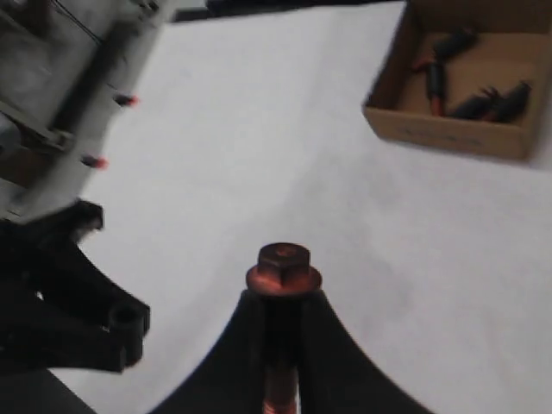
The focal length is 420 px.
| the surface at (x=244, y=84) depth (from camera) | 59.6 cm |
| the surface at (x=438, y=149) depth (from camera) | 41.7 cm |
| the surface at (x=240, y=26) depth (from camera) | 65.5 cm |
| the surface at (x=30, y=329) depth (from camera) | 18.4 cm |
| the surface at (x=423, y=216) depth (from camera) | 39.8 cm |
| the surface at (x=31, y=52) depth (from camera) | 187.4 cm |
